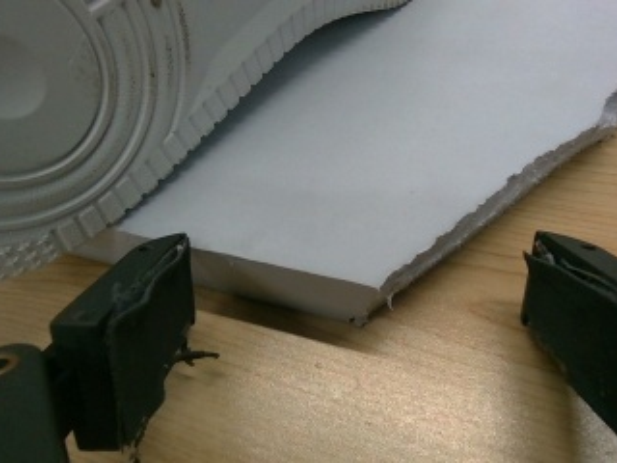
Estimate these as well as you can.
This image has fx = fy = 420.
**Please compute the straight-line distance between point (97, 346) and point (367, 99).
Options: 5 centimetres | 1 centimetre | 2 centimetres | 11 centimetres**
11 centimetres

**Distance, point (187, 296) to point (500, 182)?
Options: 5 centimetres | 8 centimetres**
8 centimetres

**Quick one: depth of point (110, 433)?
Options: 6 centimetres | 24 centimetres | 12 centimetres | 3 centimetres**
6 centimetres

**Depth of point (500, 182) from the viewer?
Options: 11 centimetres | 17 centimetres | 27 centimetres**
11 centimetres

**I want the one farther from the camera, point (236, 299) or point (187, 296).
Options: point (187, 296) | point (236, 299)**
point (236, 299)

